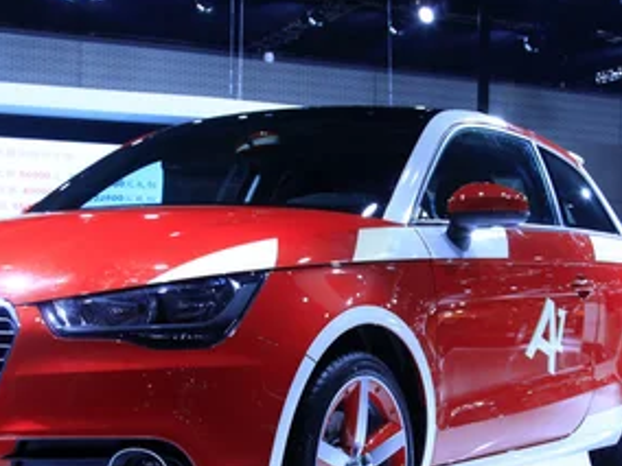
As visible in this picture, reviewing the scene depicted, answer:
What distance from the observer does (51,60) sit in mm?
13043

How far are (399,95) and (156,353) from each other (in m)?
14.3

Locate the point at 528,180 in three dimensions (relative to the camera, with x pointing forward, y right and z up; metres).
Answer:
(4.65, 0.79, 0.19)

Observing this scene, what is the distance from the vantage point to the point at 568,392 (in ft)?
14.6

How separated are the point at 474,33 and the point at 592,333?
43.0 feet

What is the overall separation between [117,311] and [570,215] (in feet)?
7.71

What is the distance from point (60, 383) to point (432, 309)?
119 cm

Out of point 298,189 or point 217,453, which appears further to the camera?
point 298,189

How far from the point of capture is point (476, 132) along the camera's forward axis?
173 inches

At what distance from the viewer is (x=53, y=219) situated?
3.56m

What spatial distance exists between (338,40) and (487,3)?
1928 mm

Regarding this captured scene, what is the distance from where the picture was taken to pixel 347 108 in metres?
4.32

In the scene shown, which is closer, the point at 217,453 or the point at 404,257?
the point at 217,453

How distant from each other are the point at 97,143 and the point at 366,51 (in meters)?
5.46

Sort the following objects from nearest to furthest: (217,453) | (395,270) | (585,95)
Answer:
(217,453), (395,270), (585,95)

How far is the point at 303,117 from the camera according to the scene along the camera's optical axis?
171 inches

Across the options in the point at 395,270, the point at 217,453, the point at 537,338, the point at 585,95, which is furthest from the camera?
the point at 585,95

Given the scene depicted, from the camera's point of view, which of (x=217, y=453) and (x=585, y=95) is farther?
(x=585, y=95)

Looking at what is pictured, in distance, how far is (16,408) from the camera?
294cm

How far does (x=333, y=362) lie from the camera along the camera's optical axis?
129 inches

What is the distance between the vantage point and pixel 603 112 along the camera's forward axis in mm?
19238

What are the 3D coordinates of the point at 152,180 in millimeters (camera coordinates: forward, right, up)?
(4291, -523, 173)

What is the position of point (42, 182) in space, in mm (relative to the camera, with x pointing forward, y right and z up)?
(11858, -2434, 454)
